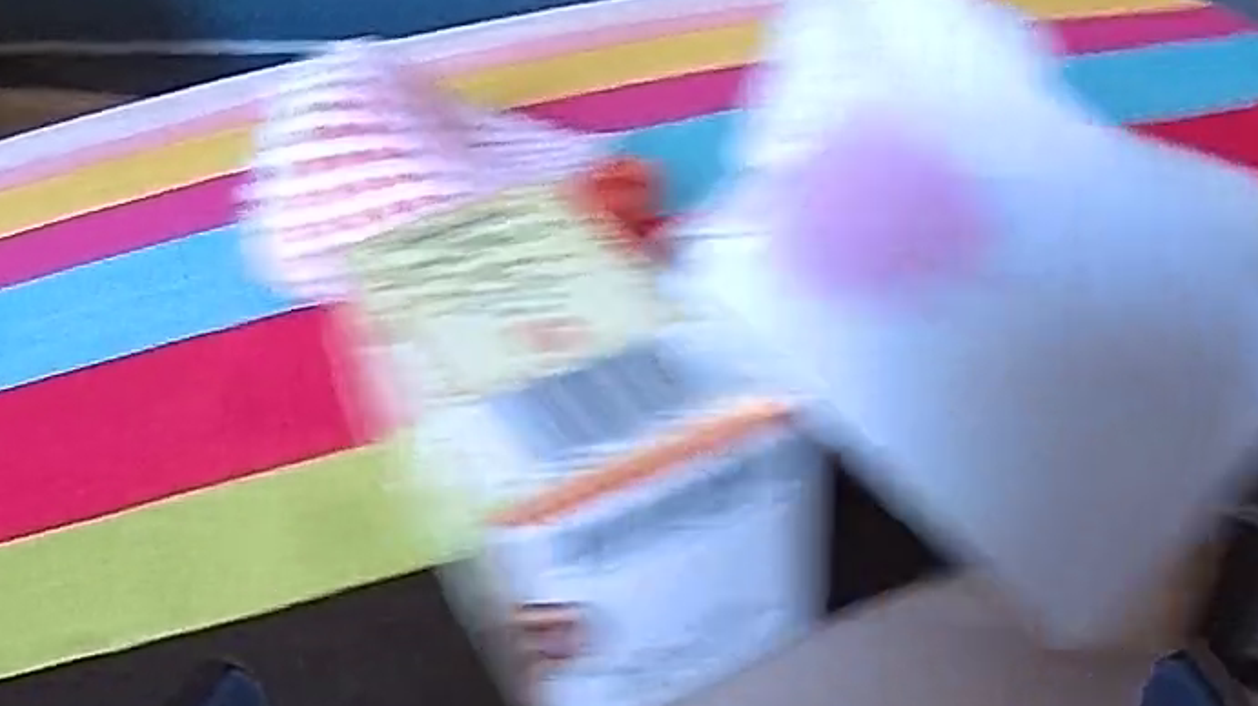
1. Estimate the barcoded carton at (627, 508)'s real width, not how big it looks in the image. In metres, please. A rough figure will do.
Around 0.05 metres, I'd say.
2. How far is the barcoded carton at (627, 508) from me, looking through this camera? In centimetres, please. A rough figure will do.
The depth is 16 centimetres.
